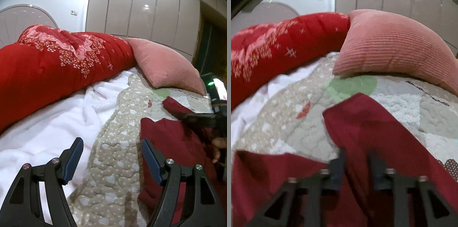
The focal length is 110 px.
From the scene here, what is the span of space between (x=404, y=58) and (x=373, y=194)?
0.707 feet

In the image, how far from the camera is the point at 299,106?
0.539ft

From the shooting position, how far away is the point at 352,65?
0.168 metres

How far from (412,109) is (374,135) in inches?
3.50

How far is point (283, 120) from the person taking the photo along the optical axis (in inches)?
5.88

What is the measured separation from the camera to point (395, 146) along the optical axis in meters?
0.108

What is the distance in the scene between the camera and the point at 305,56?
0.884ft

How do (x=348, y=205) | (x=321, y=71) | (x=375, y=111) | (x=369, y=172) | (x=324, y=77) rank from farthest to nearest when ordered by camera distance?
(x=321, y=71) > (x=324, y=77) > (x=375, y=111) > (x=369, y=172) > (x=348, y=205)

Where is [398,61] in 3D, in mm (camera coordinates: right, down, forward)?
(97, -99, 164)

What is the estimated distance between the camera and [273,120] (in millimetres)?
149

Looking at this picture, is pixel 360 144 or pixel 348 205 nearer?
pixel 348 205

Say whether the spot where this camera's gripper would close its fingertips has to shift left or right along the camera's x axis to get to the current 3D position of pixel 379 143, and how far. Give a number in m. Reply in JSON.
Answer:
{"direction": "right", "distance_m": 0.026}

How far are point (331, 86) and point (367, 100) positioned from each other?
6.8 cm

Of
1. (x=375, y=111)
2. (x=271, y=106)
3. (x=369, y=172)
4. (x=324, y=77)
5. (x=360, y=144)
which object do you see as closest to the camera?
(x=369, y=172)

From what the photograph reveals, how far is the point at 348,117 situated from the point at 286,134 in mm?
93

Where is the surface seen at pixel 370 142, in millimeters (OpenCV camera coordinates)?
(29, 33, 114)

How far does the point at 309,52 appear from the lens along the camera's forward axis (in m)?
0.273

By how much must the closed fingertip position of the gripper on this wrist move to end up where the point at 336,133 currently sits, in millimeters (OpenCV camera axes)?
(-23, -24, 6)

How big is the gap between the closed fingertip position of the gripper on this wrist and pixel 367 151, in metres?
0.022

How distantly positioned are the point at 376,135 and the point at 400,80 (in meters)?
0.137

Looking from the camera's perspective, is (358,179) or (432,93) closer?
(358,179)

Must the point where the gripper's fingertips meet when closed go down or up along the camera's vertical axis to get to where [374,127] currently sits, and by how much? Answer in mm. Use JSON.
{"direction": "up", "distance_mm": 32}

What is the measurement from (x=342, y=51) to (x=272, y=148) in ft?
0.635

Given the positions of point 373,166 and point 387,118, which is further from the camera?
point 387,118

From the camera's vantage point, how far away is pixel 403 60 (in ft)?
0.531

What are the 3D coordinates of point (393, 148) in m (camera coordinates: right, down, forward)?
(0.055, 0.038, 0.107)

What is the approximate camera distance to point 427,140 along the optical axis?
0.118 metres
